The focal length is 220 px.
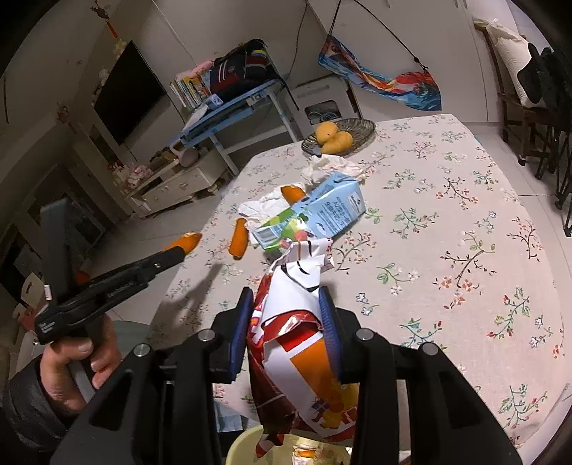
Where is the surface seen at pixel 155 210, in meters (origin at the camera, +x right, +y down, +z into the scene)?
(-1.462, -0.259, 2.153)

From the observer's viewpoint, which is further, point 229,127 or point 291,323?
point 229,127

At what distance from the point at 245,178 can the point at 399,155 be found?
12.43 inches

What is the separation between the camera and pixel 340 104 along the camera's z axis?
3.407 ft

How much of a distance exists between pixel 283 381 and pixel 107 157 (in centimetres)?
362.0

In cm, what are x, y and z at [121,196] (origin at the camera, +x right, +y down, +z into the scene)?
(-281.3, -63.7, 294.5)

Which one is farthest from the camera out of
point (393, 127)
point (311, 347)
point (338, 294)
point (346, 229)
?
point (393, 127)

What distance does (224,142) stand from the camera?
1589 mm

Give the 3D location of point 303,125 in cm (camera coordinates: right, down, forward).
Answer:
(10.7, -64.0, 120.4)

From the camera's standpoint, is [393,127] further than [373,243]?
Yes

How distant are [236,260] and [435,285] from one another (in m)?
0.238

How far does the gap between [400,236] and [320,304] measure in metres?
0.138

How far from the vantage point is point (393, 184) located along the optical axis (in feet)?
0.834

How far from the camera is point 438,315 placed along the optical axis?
12.9 centimetres

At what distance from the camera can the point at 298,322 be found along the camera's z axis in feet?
0.304

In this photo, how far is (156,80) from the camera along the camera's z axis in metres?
1.272

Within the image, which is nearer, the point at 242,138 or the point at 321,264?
the point at 321,264

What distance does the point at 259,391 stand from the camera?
3.21 inches

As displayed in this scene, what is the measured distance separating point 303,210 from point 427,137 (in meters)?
0.267

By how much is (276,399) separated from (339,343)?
4.2 centimetres

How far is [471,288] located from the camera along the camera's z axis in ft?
0.410

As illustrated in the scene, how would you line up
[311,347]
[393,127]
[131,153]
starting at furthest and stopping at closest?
1. [131,153]
2. [393,127]
3. [311,347]

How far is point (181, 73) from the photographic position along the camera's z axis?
1.152 m
